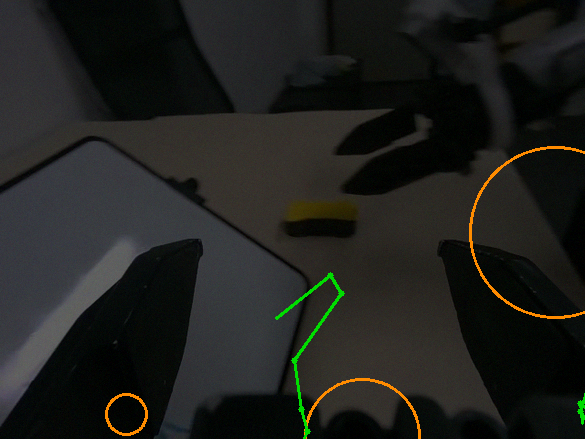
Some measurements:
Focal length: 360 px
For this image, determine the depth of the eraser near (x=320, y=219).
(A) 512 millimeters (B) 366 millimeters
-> (B) 366 millimeters
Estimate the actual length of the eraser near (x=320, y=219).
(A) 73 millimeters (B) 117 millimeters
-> (A) 73 millimeters
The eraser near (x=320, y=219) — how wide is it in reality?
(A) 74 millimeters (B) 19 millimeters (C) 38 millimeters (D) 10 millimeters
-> (C) 38 millimeters
